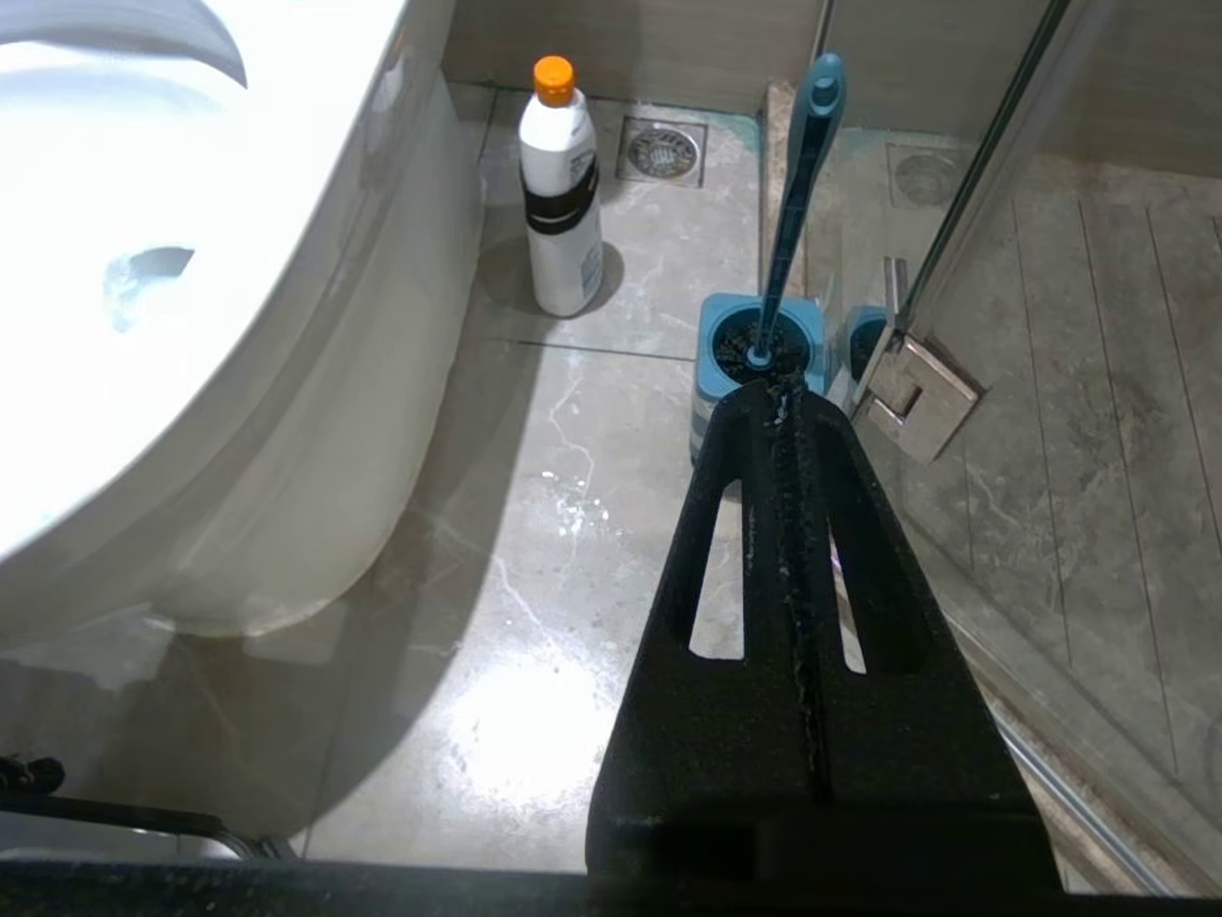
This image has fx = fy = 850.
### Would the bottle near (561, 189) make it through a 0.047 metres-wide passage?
no

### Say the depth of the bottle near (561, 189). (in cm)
71.4

